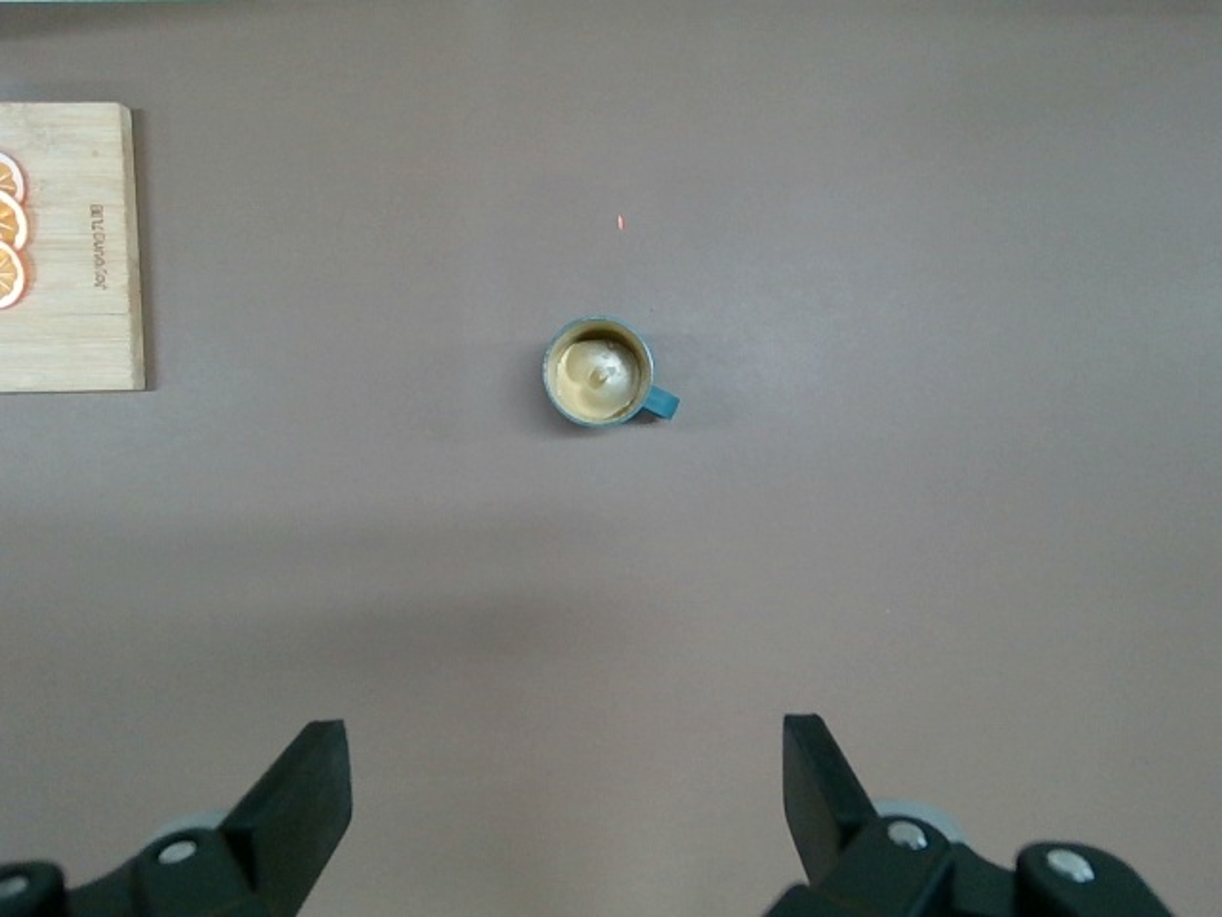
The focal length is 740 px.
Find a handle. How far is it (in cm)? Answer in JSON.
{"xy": [659, 402], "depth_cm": 61.8}
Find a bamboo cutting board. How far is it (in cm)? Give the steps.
Pixel: (69, 243)
Opposite edges: (72, 104), (72, 390)
Size in pixels = 390 − 104 = 286 px
True size ≈ 23.6 cm
Depth = focal length × true size ÷ size in pixels = 740 × 23.6 ÷ 286 = 61.1 cm
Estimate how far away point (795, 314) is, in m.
0.636
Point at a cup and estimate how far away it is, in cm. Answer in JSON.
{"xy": [596, 362], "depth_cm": 61.9}
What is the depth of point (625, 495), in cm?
64.6
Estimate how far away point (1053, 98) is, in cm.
62.5
